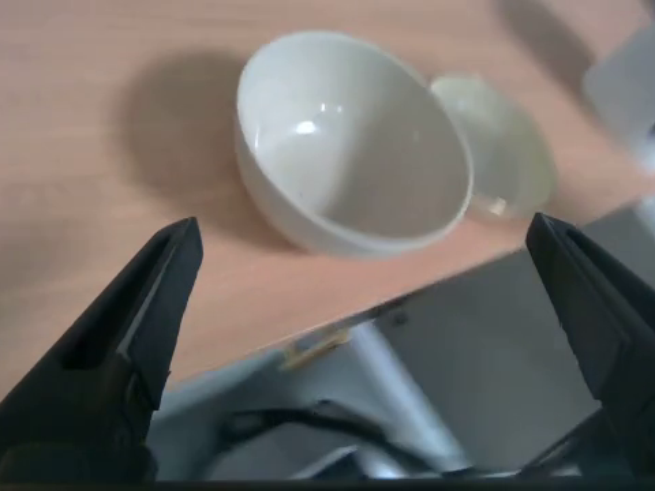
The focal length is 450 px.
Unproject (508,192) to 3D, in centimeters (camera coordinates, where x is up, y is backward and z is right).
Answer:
(4.7, -39.4, 16.2)

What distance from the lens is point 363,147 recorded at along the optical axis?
317mm

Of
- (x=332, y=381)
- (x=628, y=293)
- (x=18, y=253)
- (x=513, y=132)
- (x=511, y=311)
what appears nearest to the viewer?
(x=628, y=293)

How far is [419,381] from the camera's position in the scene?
101.5cm

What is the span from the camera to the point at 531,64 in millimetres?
559

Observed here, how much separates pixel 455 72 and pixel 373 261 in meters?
0.28

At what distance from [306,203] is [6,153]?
0.17 meters

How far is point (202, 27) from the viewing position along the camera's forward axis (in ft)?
1.11

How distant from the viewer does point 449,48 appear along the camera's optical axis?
487 mm

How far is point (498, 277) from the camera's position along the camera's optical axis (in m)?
0.74

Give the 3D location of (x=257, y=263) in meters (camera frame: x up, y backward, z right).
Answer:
(-0.011, -0.257, -0.041)

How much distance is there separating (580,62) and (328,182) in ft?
1.77

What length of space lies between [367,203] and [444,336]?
0.66 meters

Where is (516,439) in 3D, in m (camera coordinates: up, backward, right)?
(-0.384, -0.854, 0.373)

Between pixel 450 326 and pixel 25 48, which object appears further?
pixel 450 326

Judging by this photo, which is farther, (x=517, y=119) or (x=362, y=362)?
(x=362, y=362)

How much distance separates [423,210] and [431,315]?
665mm

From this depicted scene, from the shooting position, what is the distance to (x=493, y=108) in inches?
17.43

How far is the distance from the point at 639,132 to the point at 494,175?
0.850 ft

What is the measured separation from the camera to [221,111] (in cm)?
30.3

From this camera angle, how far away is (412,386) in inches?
45.83

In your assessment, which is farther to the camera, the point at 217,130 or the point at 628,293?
the point at 217,130

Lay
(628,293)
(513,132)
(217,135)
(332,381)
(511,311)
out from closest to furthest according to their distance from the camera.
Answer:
(628,293)
(217,135)
(513,132)
(511,311)
(332,381)
